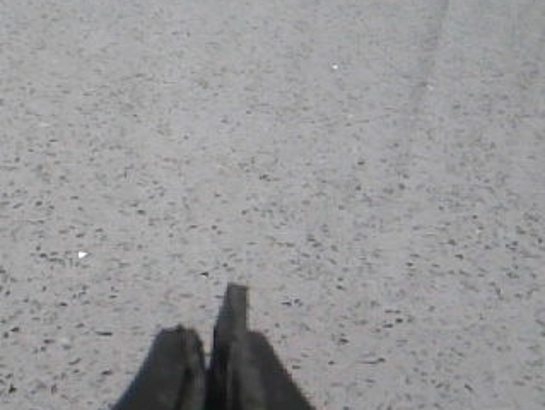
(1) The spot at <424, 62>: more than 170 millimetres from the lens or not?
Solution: yes
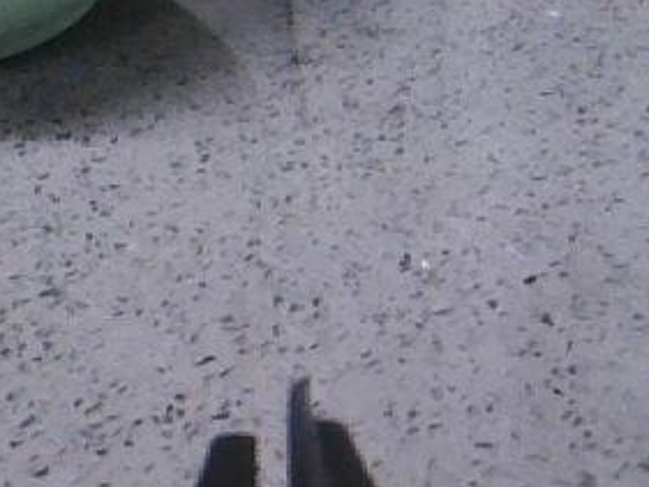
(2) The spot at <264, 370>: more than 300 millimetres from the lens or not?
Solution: no
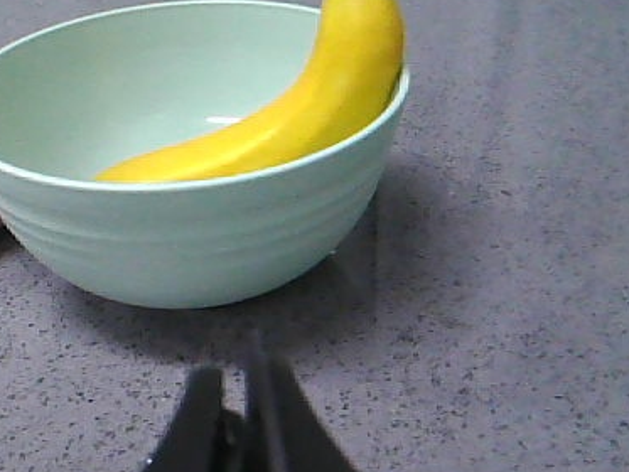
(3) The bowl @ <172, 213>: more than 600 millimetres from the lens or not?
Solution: no
